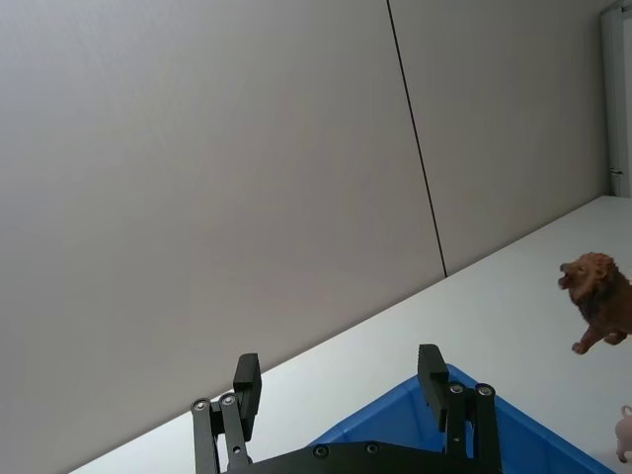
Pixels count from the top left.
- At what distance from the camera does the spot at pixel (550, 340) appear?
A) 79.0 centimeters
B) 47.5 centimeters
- B
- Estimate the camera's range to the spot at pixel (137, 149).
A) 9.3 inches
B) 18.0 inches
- B
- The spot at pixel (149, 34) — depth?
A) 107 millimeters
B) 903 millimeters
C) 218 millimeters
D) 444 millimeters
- D
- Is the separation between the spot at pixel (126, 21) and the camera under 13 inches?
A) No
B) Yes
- A
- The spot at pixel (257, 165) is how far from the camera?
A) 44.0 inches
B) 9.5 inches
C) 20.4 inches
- C
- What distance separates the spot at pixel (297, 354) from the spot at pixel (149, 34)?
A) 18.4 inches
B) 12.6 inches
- A
